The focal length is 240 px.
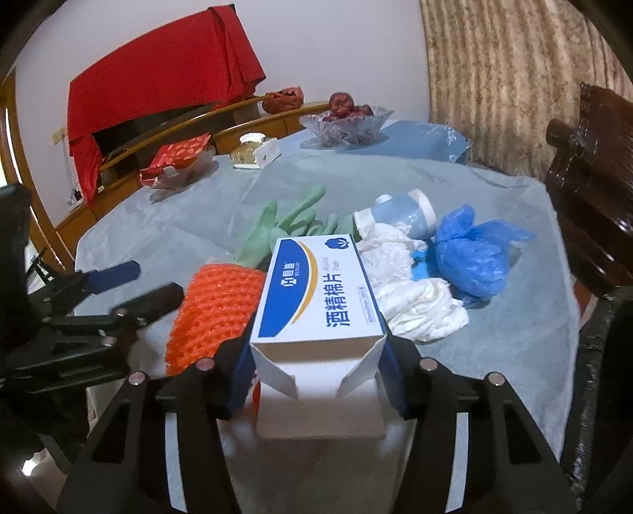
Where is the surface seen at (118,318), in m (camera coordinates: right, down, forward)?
(-0.101, 0.030, 0.089)

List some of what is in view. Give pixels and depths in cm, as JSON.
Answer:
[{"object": "tipped paper cup", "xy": [404, 214], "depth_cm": 20.8}, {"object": "knotted blue plastic bag", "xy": [471, 253], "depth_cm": 16.8}]

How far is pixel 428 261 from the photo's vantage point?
216 mm

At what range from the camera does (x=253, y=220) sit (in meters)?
0.353

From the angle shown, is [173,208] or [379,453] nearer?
[379,453]

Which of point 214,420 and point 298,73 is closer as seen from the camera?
point 214,420

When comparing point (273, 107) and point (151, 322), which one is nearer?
point (151, 322)

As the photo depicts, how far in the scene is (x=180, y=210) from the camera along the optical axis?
45.7 cm

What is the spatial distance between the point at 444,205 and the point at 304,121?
490 millimetres

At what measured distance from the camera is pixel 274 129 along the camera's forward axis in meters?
1.186

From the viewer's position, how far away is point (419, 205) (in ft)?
0.672

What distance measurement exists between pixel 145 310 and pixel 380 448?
0.160 metres

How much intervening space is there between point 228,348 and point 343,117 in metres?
0.651

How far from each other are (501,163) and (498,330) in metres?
2.115

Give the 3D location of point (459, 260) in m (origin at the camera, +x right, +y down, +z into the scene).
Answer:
(0.114, 0.002, 0.172)

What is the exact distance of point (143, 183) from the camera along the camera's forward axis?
1.645 feet

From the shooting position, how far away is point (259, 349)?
88 mm

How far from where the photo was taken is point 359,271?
128 mm
